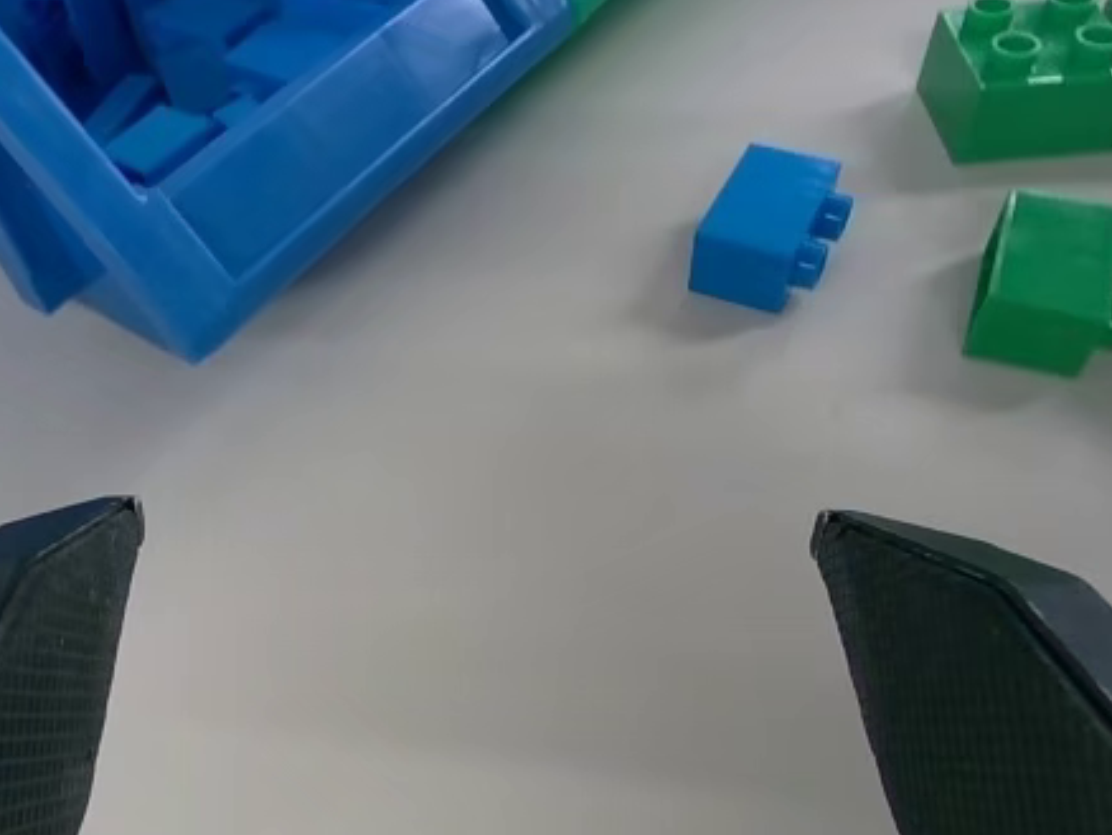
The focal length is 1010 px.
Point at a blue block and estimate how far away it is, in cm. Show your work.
Position in the image: (765, 232)
Endpoints: (708, 209), (829, 246)
Span in the image = sqrt((829 - 708)**2 + (246 - 209)**2) = 127 px
Physical span ~ 2.4 cm
Depth = focal length * physical span / span in the image = 1010 * 2.4 / 127 = 19.1 cm
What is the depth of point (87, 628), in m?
0.085
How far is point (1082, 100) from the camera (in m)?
0.203
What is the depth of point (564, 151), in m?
0.232
